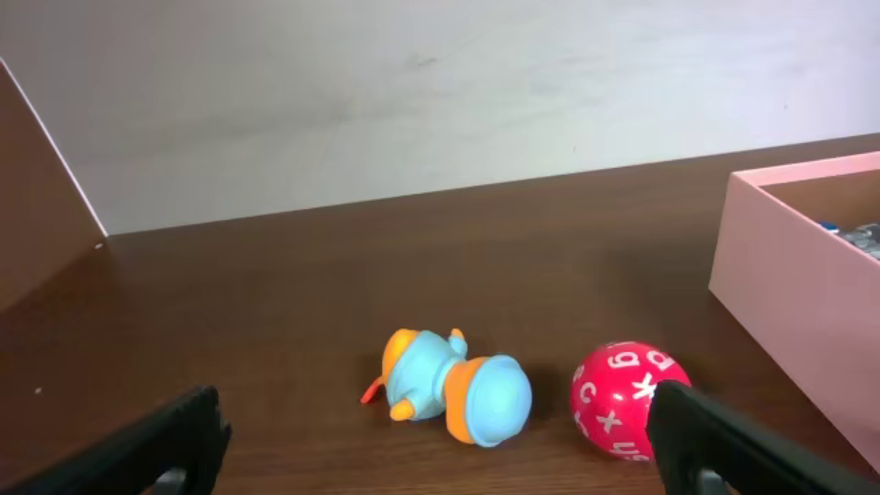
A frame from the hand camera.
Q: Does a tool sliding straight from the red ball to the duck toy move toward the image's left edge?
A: yes
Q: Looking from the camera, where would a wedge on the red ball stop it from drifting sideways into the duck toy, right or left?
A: left
